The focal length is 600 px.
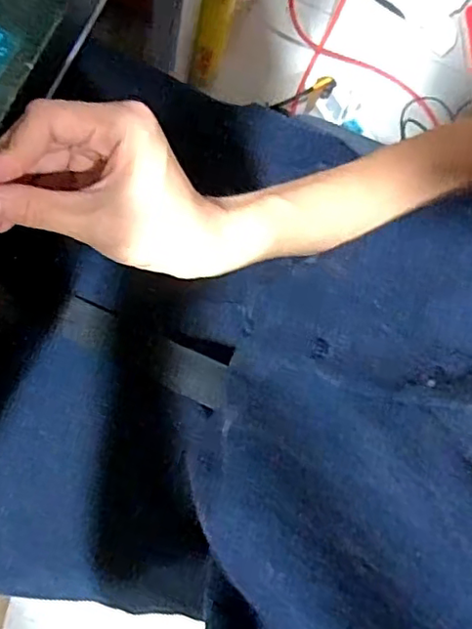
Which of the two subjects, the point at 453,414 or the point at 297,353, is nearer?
the point at 453,414

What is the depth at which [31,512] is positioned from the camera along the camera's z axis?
17.98 inches

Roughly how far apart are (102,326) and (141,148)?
221 mm

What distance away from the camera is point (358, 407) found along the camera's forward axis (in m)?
0.275

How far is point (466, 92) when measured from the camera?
3.667ft

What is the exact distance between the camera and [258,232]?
0.322 m

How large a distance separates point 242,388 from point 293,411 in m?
0.058

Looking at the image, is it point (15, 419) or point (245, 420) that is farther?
point (15, 419)

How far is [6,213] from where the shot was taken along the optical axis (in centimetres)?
25.8

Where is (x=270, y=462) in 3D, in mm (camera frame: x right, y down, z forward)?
(15, 68, 300)

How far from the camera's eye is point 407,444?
24.2 cm

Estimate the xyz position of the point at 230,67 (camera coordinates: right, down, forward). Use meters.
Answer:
(-0.010, -0.460, 1.086)

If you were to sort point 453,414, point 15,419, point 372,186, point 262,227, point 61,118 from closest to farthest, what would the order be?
point 453,414
point 61,118
point 262,227
point 372,186
point 15,419

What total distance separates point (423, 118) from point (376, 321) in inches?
37.66

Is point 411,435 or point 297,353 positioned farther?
point 297,353

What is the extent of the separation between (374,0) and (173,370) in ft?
3.300

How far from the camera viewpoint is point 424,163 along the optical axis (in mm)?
365

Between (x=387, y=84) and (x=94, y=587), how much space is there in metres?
0.980

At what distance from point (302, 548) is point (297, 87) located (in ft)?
3.240

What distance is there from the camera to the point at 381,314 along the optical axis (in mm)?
291

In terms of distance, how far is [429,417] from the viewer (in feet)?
0.779

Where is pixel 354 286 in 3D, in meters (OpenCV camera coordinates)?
(0.059, -0.016, 0.319)

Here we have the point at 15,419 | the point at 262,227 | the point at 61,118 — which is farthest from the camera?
the point at 15,419
